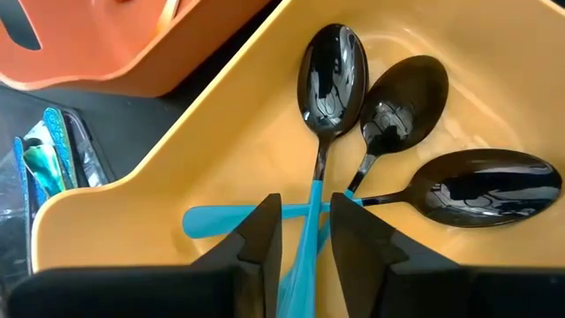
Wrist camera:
> How far from the camera would you say the black-headed spoon at pixel (326,97) is?
[A] 6.9 centimeters
[B] 14.2 centimeters
[C] 29.4 centimeters
B
> Looking at this photo, what's the depth of point (356,269)?
[A] 4.3 centimeters
[B] 8.4 centimeters
[C] 32.2 centimeters
[D] 16.5 centimeters
B
> Say which is nearer to the lens: point (41,30) or point (456,144).
[A] point (41,30)
[B] point (456,144)
B
> Where along the depth axis is point (549,201), counting from the camera?
[A] 11.1 centimeters
[B] 5.7 centimeters
[C] 21.6 centimeters
[D] 2.9 centimeters
A
